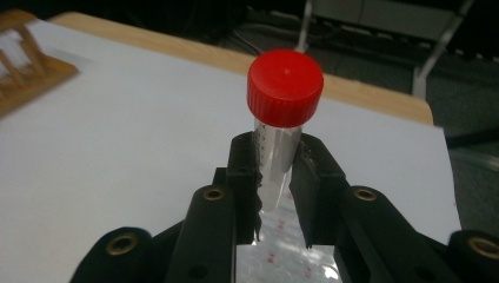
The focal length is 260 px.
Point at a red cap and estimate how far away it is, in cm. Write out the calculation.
Pixel: (285, 76)
Edges: (285, 50), (285, 126)
Apparent size = 126 - 50 = 76 px
Real size ~ 1.8 cm
Distance from the camera = focal length * real size / apparent size = 260 * 1.8 / 76 = 6.2 cm
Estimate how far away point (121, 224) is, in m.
0.24
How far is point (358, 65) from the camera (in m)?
1.63
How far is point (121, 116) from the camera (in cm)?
34.6
